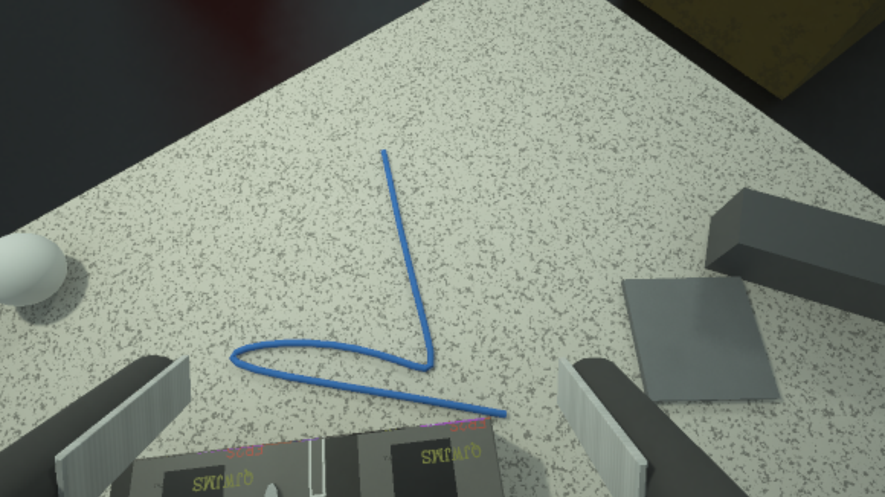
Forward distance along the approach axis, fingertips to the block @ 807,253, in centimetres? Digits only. 13
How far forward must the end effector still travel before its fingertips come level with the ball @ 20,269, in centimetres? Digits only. 14
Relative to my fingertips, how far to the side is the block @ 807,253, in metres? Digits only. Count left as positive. -0.20
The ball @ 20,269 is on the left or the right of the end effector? left
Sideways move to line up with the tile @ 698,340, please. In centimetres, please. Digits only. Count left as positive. -15
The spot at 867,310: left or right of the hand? right
